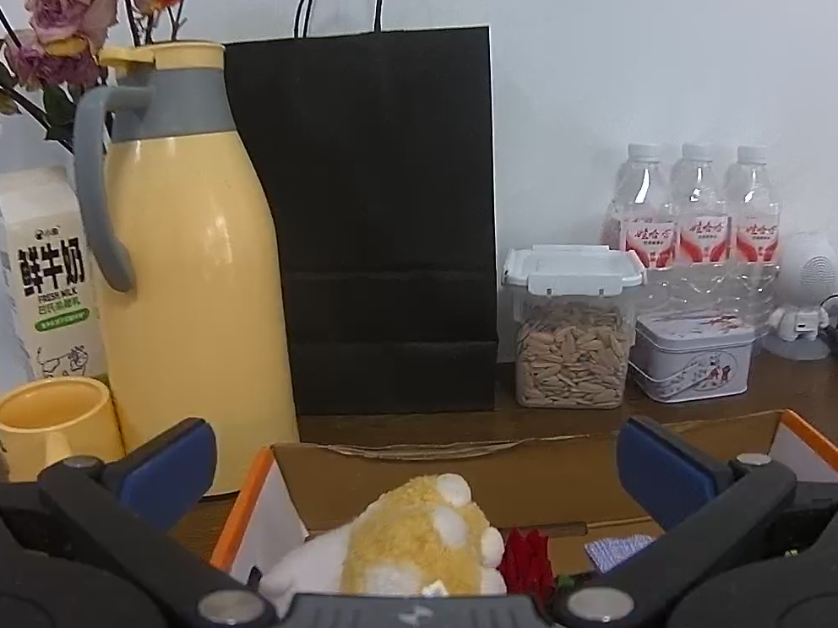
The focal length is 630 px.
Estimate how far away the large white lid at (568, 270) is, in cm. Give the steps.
True span ≈ 11.9 cm
Endpoints: (504, 270), (641, 270)
Span in the image = 641 - 504 = 137 px
Depth = focal length × true span / span in the image = 630 × 11.9 / 137 = 54.7 cm
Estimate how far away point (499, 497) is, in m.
0.362
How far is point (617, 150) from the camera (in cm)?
62.0
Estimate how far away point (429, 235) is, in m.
0.523
